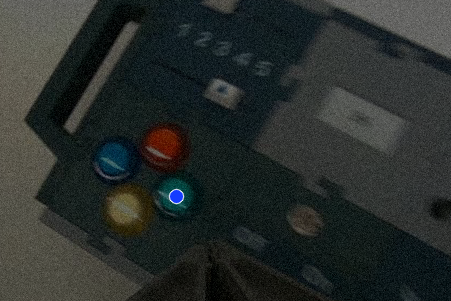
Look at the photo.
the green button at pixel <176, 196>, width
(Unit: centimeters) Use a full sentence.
For the green button at pixel <176, 196>, the width is 2.7 centimeters.
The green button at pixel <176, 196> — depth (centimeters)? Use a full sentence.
The green button at pixel <176, 196> is at a depth of 27.9 centimeters.
